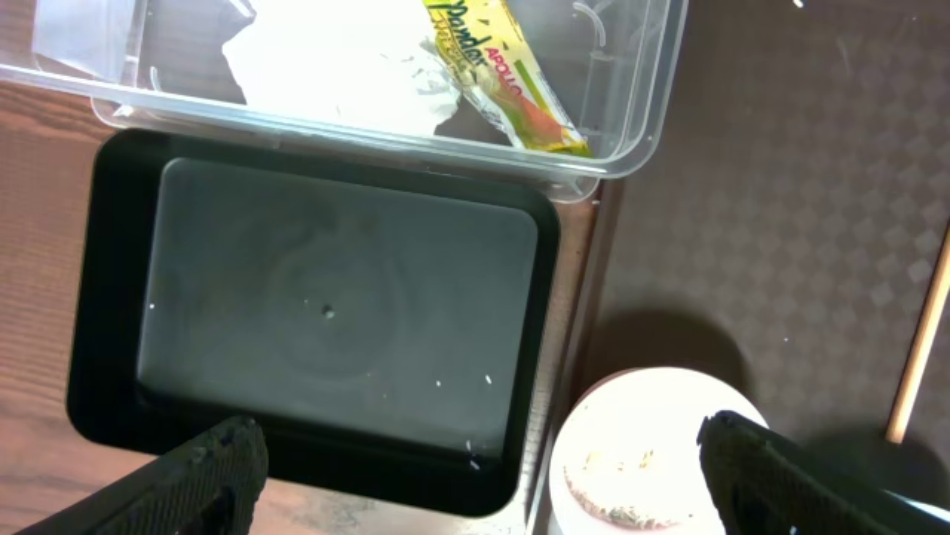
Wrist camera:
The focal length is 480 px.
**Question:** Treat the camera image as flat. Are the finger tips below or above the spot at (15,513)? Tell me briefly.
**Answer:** The finger tips appear above the spot at (15,513) in the camera image.

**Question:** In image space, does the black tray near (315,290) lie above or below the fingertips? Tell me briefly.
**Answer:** The black tray near (315,290) appears above the fingertips in the frame.

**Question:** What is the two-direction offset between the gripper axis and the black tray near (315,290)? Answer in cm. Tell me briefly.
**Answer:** It's 10.4 cm to the left and 7.7 cm down.

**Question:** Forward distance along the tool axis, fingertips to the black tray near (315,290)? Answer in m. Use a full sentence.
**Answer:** In the pointing direction, the distance still to close between the jaws and the black tray near (315,290) is 0.201 m.

